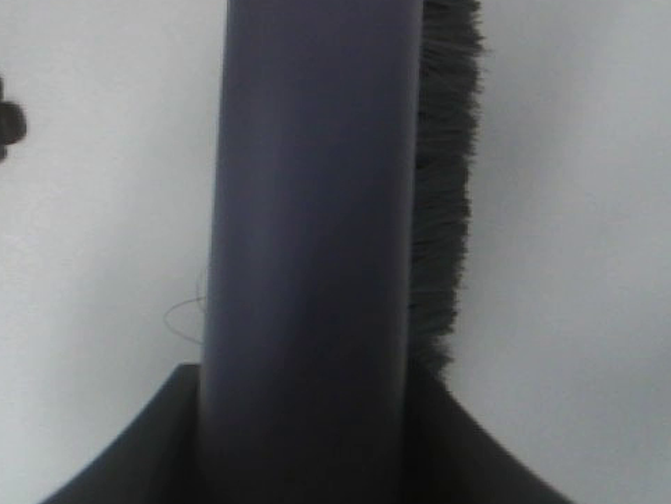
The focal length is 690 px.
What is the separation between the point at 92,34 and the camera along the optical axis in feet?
0.521

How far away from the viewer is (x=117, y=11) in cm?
15.9

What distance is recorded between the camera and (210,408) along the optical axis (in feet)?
0.295

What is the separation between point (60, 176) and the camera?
163 millimetres

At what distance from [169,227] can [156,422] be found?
83 mm

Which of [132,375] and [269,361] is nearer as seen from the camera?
[269,361]

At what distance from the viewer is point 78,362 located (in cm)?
17.2

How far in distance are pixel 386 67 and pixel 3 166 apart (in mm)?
112

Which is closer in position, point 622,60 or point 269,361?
point 269,361

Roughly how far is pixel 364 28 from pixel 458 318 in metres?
0.112

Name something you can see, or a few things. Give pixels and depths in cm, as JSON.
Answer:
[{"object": "brush handle", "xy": [316, 201], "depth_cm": 8.5}]

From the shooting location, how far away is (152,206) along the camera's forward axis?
0.551 ft

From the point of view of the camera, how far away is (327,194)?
0.085 metres

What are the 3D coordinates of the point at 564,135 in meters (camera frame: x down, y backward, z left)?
(-0.030, -0.181, -0.058)

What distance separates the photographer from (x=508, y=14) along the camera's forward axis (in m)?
0.174

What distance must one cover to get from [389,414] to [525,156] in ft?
0.353

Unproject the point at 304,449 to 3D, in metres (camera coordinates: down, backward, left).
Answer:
(0.024, -0.087, 0.004)

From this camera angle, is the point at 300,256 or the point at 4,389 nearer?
the point at 300,256
